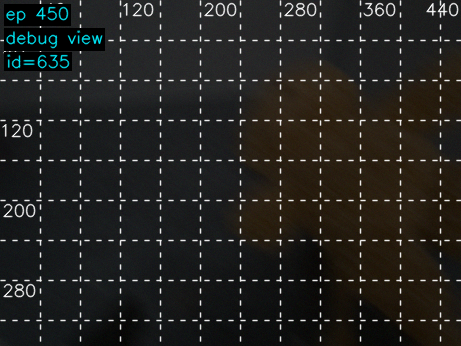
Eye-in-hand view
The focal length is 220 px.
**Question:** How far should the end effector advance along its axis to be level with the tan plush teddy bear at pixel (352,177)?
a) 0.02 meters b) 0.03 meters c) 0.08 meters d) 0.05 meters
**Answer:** c

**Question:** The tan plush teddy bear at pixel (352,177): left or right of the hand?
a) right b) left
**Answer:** a

